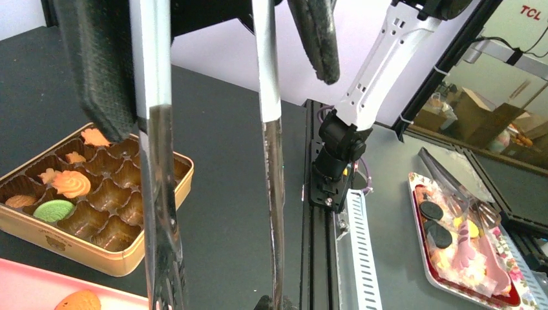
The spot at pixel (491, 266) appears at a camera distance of 48.3 cm.
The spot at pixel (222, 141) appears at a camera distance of 58.4 cm.
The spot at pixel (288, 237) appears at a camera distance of 45.8 cm.
